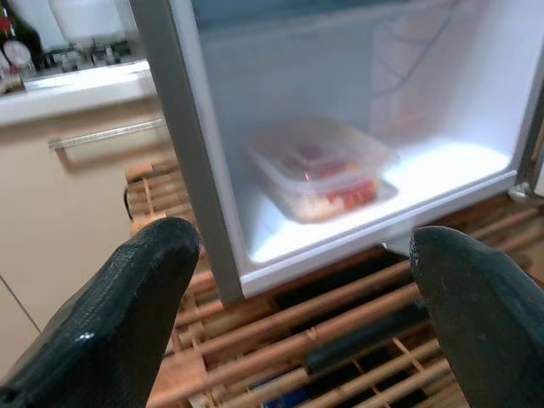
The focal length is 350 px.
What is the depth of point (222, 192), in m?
0.27
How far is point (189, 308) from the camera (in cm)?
33.4
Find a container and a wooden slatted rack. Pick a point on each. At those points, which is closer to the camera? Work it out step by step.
Container: pixel (321, 167), depth ≈ 39.6 cm
Wooden slatted rack: pixel (236, 354), depth ≈ 29.6 cm
Depths: 29.6 < 39.6
Answer: wooden slatted rack
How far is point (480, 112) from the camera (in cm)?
44.2
